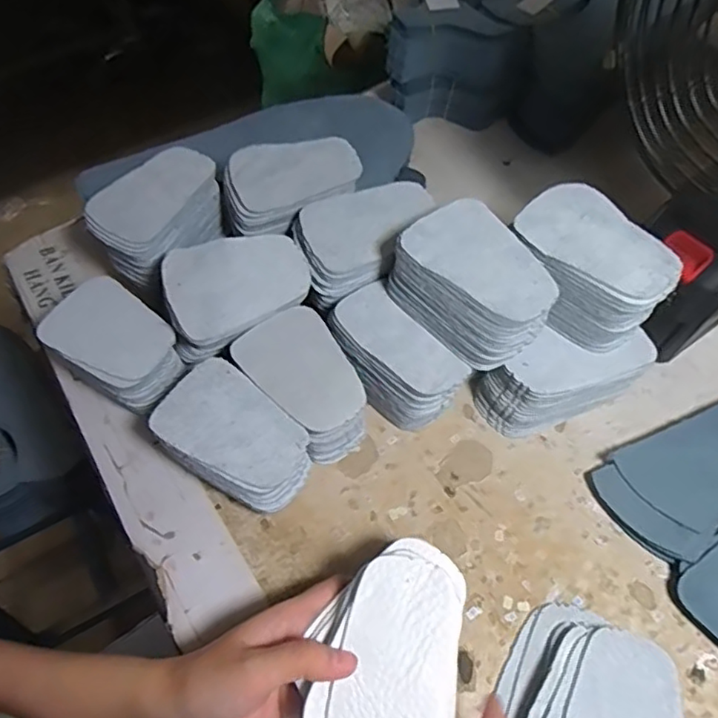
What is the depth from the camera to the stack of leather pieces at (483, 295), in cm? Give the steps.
Edges: (411, 224), (529, 343)
True span across the view ≈ 10.9 cm
Span in pixels = √((529 - 411)² + (343 - 224)²) = 168 px
Focal length ≈ 590 px
Depth = focal length · true span / span in pixels = 590 · 10.9 / 168 = 38.3 cm
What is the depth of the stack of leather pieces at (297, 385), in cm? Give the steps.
Edges: (258, 324), (356, 446)
True span across the view ≈ 11.1 cm
Span in pixels = √((356 - 258)² + (446 - 324)²) = 156 px
Depth = focal length · true span / span in pixels = 590 · 11.1 / 156 = 42.0 cm
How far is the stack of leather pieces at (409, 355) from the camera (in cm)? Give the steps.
Edges: (336, 303), (444, 409)
True span across the view ≈ 10.7 cm
Span in pixels = √((444 - 336)² + (409 - 303)²) = 151 px
Depth = focal length · true span / span in pixels = 590 · 10.7 / 151 = 41.8 cm
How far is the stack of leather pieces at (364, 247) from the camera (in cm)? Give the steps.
Edges: (310, 272), (432, 197)
True span across the view ≈ 10.5 cm
Span in pixels = √((432 - 310)² + (272 - 197)²) = 143 px
Depth = focal length · true span / span in pixels = 590 · 10.5 / 143 = 43.3 cm
